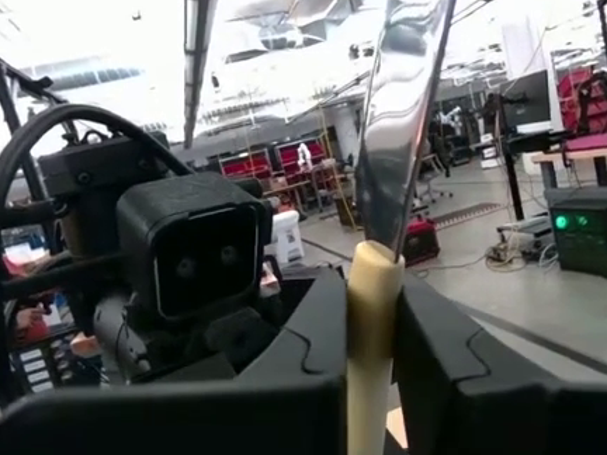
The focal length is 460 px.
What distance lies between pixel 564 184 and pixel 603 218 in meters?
0.803

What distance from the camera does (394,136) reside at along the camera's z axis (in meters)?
0.085

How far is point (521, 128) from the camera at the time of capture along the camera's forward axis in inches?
140.54

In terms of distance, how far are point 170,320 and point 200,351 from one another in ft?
0.056

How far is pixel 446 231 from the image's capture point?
213.84 inches

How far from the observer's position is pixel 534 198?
15.100ft

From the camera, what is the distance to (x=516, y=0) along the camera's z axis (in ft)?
14.861

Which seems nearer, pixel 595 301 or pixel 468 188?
pixel 595 301

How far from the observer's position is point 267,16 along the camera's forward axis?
18.742 ft

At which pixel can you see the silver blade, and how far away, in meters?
[406, 104], 0.083 meters

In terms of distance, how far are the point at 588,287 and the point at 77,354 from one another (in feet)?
10.283

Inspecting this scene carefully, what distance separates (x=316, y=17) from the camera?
5.756 metres

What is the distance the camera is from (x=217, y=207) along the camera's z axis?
17.7 cm

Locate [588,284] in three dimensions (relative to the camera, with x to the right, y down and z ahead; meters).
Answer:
(2.000, 0.400, 3.108)

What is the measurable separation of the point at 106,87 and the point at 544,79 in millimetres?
4544

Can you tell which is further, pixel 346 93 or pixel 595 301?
pixel 346 93

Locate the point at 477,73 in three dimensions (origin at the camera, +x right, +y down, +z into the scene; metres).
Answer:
(2.044, -1.809, 5.278)
